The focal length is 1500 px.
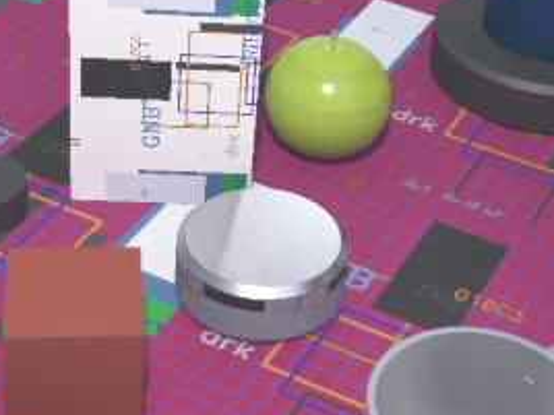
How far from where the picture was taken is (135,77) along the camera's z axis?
0.76 m

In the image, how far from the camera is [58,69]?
0.91m

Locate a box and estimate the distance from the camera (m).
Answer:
(164,40), 0.750 m

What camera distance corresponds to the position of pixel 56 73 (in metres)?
0.91

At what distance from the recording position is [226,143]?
79.0cm
